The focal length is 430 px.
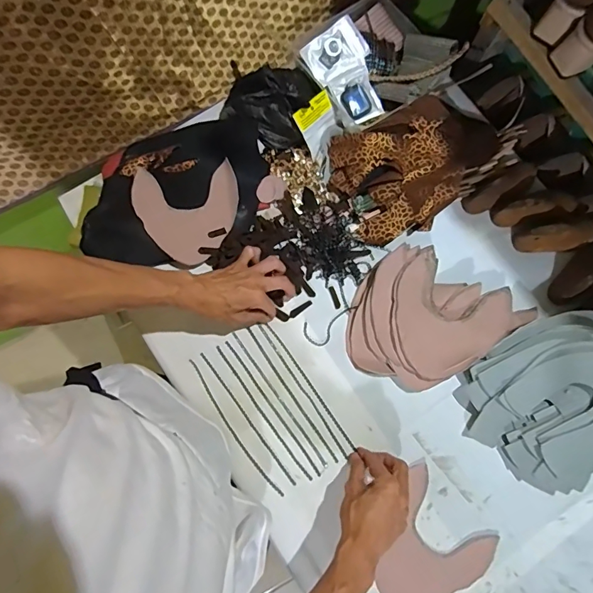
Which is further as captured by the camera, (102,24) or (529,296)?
(529,296)

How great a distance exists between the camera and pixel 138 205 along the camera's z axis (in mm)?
662

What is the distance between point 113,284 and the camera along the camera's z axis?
1.471ft

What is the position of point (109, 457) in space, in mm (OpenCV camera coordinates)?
(-140, 120, 323)

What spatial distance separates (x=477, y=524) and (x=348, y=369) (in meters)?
0.28

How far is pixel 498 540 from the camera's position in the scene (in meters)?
0.64

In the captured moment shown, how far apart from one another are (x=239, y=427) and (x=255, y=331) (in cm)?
14.3

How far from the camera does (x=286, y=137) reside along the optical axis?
68.3 cm

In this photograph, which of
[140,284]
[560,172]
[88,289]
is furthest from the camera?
[560,172]

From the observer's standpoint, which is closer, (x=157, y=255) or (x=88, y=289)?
(x=88, y=289)

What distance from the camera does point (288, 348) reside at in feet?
2.21

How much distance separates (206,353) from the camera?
0.66m

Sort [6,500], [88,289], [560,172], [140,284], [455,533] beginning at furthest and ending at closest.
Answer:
[560,172] > [455,533] > [140,284] > [88,289] > [6,500]

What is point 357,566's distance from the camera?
0.49 meters

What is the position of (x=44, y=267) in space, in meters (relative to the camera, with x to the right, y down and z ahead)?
(-0.230, -0.027, 0.386)

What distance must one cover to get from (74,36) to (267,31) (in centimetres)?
34.1

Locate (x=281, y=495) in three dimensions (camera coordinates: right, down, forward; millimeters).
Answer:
(-22, 284, 626)

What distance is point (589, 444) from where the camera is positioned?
608 millimetres

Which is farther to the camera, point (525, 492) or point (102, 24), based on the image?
point (525, 492)

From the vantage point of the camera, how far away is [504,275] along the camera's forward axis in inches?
28.16

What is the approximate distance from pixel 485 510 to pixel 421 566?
0.402ft

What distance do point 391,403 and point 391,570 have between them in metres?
0.23

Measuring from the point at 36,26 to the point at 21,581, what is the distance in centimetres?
63.6
